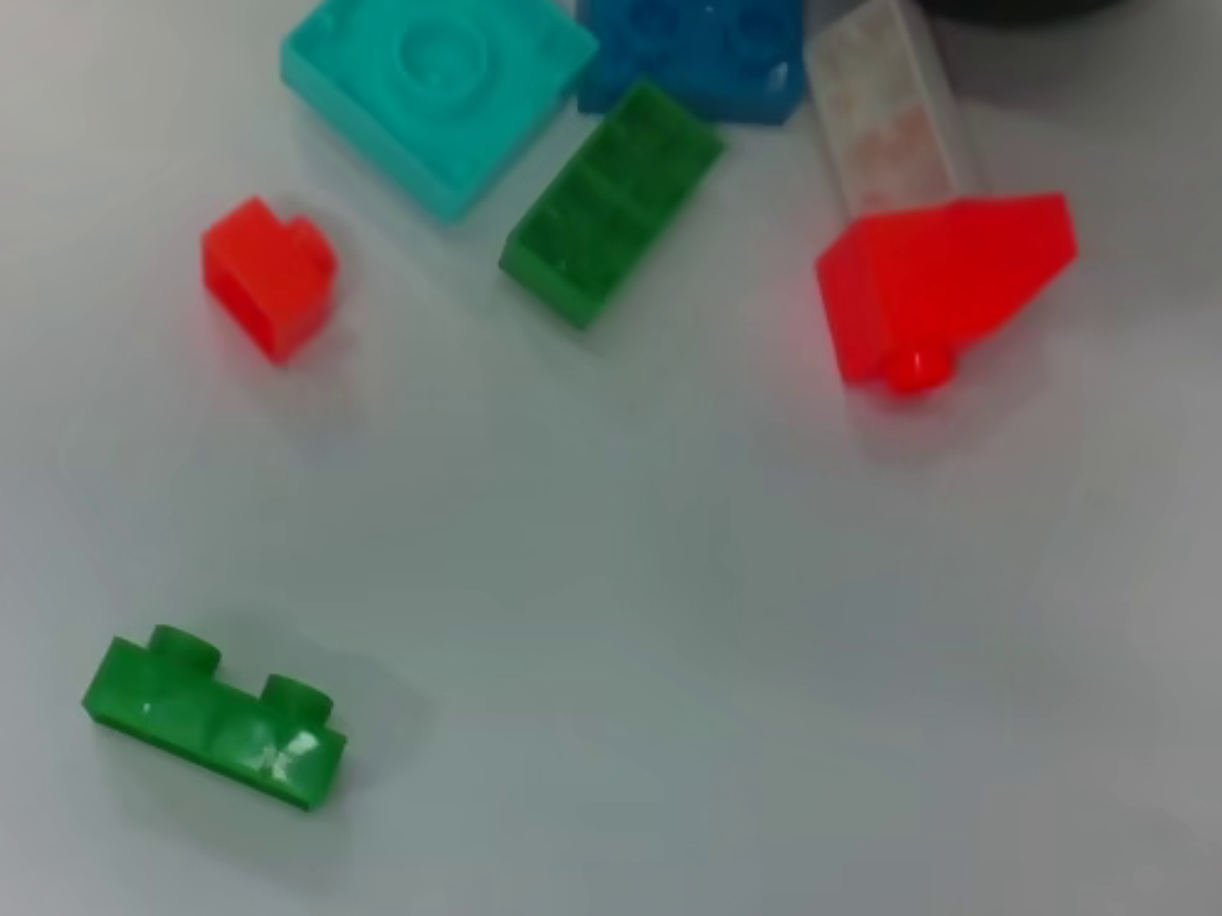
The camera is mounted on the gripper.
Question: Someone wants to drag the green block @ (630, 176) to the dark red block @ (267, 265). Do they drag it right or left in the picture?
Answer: left

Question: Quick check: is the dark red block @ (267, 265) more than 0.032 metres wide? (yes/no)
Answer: no

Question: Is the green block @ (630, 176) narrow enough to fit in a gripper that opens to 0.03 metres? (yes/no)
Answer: yes

